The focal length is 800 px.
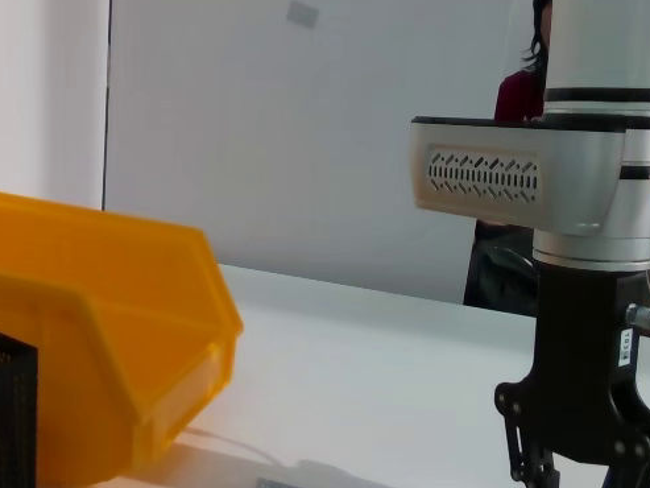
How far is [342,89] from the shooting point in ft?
2.610

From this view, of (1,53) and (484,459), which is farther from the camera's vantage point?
(1,53)

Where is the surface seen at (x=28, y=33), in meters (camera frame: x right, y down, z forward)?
(-0.250, -0.178, 0.682)

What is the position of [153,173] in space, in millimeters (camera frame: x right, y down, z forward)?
(-181, -75, 849)

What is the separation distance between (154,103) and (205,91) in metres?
0.055

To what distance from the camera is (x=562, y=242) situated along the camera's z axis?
0.367m

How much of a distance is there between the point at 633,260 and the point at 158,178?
587 mm

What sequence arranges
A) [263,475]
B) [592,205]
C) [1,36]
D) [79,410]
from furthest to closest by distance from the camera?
[1,36] → [263,475] → [79,410] → [592,205]

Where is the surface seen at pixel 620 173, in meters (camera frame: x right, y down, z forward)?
(0.128, -0.031, 0.351)

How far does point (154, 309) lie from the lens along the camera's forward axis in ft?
1.730

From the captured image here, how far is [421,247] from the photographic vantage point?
0.829 metres

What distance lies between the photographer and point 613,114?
348 mm

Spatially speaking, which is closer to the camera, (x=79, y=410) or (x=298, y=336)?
(x=79, y=410)

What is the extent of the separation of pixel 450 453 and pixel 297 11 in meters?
0.458

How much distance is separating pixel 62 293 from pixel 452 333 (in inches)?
16.59

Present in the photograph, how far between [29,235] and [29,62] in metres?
0.224

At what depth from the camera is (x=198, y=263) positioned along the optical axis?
20.08 inches

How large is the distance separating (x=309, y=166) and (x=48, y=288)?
1.502 ft

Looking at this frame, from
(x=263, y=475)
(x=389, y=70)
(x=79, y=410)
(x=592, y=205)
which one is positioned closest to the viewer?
(x=592, y=205)

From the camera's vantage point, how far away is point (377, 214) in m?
0.825

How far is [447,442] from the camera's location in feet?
1.756

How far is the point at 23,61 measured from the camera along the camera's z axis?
680 millimetres

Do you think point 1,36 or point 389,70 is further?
point 389,70
